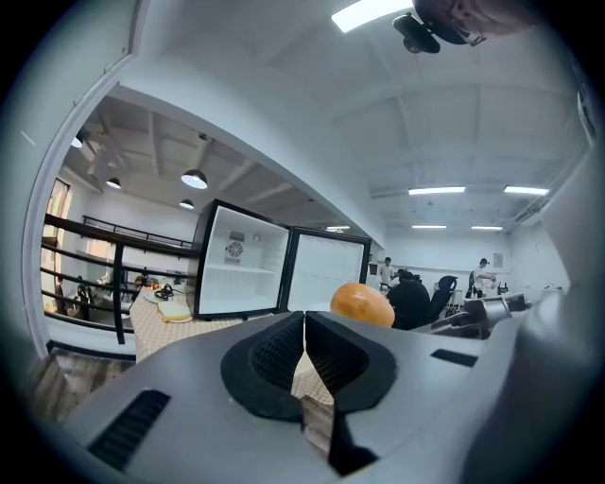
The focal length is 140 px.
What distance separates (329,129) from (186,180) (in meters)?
3.097

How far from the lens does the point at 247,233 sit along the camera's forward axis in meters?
0.823

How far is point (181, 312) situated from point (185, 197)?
5192 millimetres

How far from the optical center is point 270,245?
85.6 centimetres

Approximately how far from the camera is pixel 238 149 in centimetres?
143.9

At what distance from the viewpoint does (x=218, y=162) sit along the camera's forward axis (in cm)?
315.5

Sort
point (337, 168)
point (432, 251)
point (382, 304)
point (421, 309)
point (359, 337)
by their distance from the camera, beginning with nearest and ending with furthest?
point (359, 337) < point (382, 304) < point (421, 309) < point (337, 168) < point (432, 251)

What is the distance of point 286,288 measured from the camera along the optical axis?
2.324 ft

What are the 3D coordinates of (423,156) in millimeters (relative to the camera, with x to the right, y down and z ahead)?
(2727, -1938, 2380)

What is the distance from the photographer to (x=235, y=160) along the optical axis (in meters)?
3.130

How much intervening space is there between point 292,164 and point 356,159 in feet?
7.077

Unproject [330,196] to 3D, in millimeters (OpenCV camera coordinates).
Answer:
(493, -844, 2552)

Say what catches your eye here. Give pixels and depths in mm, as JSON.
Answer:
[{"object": "open mini fridge", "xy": [241, 270], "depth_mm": 641}]

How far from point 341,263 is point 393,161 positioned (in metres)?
3.542

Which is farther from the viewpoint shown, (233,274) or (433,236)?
(433,236)

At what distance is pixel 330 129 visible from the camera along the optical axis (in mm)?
2475

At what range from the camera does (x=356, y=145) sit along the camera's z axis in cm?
274.4

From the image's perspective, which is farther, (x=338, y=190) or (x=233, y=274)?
(x=338, y=190)
